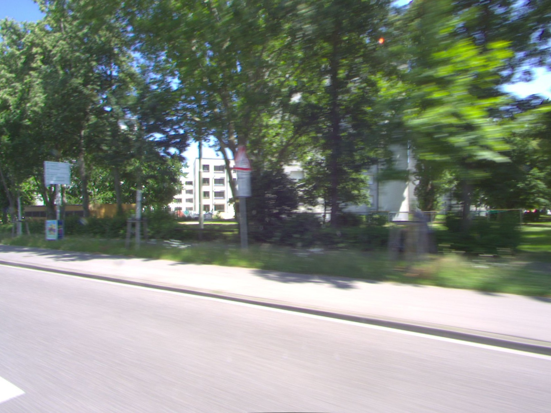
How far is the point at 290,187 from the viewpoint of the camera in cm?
1584

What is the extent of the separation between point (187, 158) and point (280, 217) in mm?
4695

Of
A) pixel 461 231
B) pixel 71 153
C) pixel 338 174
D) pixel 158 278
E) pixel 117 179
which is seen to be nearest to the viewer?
pixel 158 278

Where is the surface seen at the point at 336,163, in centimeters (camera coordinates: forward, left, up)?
(1207, -219, 149)

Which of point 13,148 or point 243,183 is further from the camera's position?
point 13,148

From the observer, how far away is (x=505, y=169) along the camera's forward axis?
9977 millimetres

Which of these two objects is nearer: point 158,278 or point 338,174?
point 158,278

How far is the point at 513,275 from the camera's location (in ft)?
21.7

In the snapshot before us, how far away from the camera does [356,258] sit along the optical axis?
23.9ft

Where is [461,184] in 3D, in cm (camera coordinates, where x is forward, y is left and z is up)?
(1134, -636, 71)

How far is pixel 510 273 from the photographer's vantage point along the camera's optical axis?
626 centimetres

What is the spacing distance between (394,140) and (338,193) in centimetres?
618

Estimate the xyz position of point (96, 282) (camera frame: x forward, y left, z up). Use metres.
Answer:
(8.11, 4.21, -1.72)

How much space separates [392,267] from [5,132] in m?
19.7

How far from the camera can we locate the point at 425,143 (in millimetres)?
6757

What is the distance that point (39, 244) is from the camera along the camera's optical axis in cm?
1581

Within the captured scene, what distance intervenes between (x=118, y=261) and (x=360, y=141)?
32.4 ft

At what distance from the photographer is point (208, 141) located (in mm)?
25072

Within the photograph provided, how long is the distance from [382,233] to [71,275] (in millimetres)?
9589

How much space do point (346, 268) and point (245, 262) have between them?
2829 mm

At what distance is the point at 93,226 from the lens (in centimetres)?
2147

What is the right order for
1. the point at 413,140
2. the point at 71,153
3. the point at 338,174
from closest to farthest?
the point at 413,140 → the point at 338,174 → the point at 71,153

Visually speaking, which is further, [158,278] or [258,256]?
[258,256]
